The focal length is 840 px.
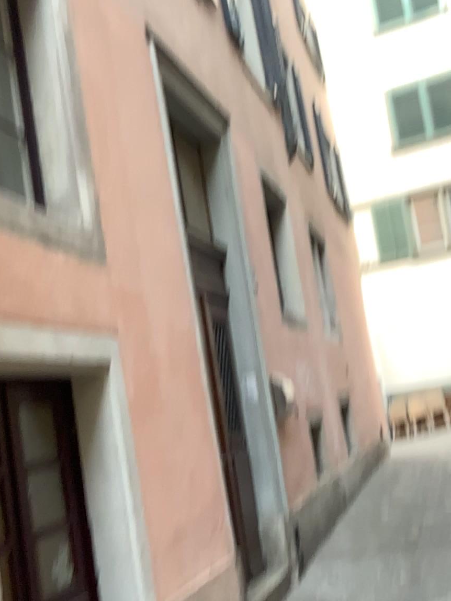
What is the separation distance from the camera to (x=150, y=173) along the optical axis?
14.8ft

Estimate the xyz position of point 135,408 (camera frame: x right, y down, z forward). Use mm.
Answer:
(-396, 474, 3678)

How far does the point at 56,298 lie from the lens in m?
3.12

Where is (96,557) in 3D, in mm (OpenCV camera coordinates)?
(-527, 1046, 3385)

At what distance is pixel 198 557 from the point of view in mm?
4115

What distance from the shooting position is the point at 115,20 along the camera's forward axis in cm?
451

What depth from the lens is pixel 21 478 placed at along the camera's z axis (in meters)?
3.07

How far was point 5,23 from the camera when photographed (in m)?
3.91

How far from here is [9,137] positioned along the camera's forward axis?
3.85m

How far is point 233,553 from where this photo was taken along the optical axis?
4.80m

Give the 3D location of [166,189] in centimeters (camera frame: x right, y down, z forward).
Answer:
(-33, -62, 472)

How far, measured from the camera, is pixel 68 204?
139 inches
